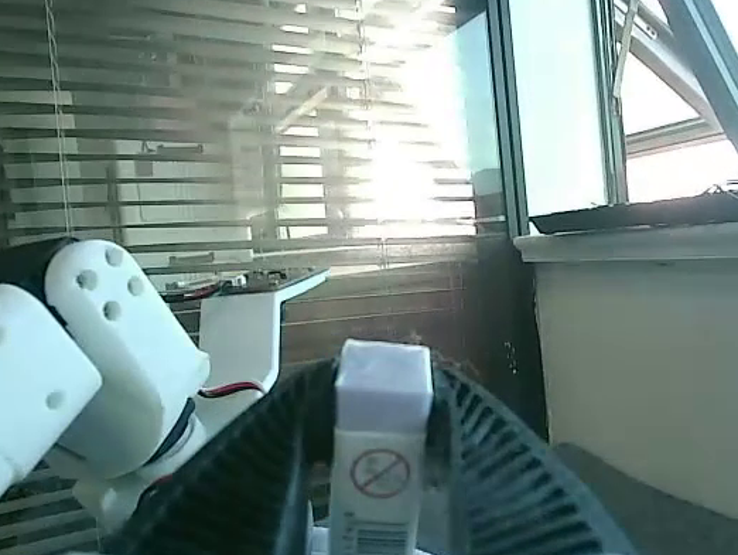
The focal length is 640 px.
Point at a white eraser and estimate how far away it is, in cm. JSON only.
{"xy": [382, 448], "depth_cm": 11.3}
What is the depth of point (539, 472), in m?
0.10
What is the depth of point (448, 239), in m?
0.80
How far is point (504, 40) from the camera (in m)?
0.81
